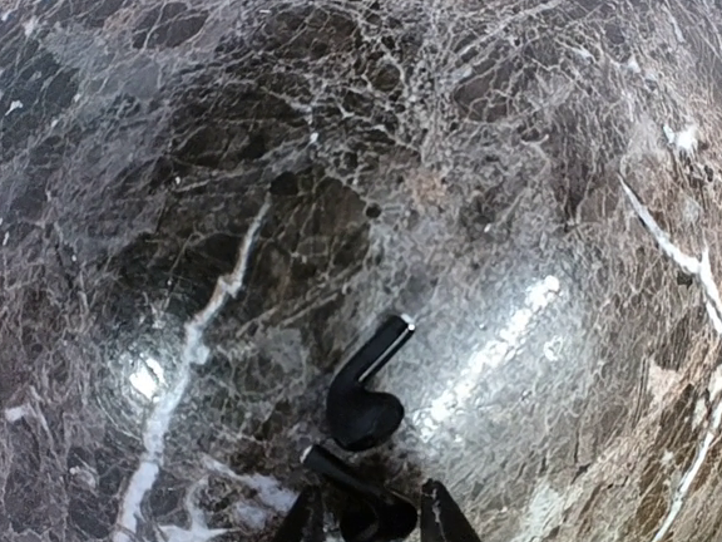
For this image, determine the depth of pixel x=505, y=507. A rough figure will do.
It's 10cm away.

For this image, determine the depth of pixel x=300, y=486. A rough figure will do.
It's 9cm away.

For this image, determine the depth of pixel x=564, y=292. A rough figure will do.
It's 10cm away.

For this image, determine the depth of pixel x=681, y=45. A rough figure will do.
It's 11cm away.

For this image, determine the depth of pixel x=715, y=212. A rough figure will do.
It's 11cm away.

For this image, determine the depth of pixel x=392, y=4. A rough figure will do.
It's 10cm away.

